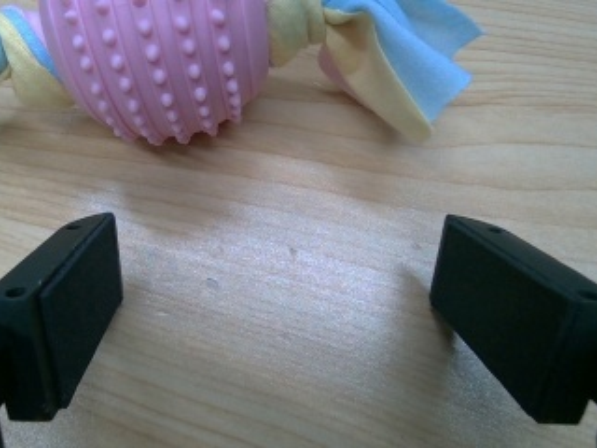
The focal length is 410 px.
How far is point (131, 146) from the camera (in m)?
0.12
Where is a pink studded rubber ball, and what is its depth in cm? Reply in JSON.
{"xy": [163, 60], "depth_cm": 8.5}
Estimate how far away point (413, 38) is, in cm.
9.5
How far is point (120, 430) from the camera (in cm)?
8.8
